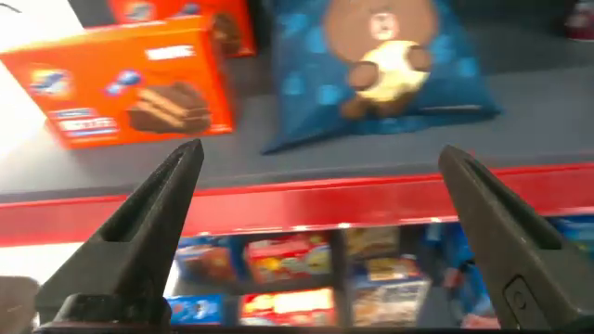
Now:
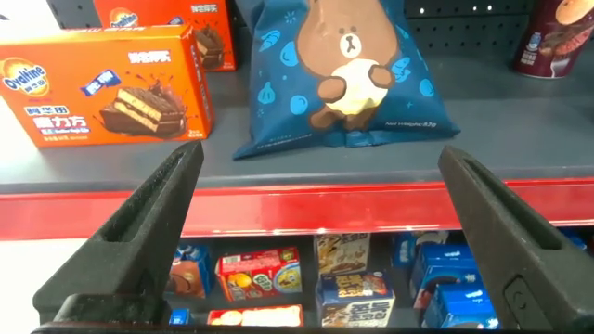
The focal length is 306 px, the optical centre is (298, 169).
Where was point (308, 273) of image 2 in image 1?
[338, 254]
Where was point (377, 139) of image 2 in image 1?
[413, 125]
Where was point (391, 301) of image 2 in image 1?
[422, 283]
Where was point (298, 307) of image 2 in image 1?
[329, 289]
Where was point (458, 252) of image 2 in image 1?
hidden
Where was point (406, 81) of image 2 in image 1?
[444, 62]
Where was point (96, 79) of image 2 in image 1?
[118, 79]
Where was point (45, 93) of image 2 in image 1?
[70, 96]
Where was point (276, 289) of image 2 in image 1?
[306, 271]
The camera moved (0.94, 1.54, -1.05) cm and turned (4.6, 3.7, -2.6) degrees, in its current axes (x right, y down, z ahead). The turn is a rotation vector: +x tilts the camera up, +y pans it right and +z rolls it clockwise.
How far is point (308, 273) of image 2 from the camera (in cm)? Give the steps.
Same point in image 1: (338, 254)
Lens distortion: small
Without the rotation = (338, 254) rotated by (-4.6, -3.7, 2.6) degrees = (314, 282)
Parallax in y = 282 - 273 = 9 px, too small to triangulate
Depth by eye ~ 61.9 cm
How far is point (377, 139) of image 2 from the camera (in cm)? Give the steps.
Same point in image 1: (413, 125)
Lens distortion: small
Without the rotation = (413, 125) rotated by (-4.6, -3.7, 2.6) degrees = (391, 155)
Parallax in y = 155 - 139 = 16 px
Pixels from centre = 155 - 169 = -14 px
Depth = (focal length * move down - pixels from centre * move ahead) / parallax = (306 * 1.54 - (-14) * (-1.05)) / 16 = (471.24 - 14.7) / 16 = 456.54 / 16 = 28.5 cm
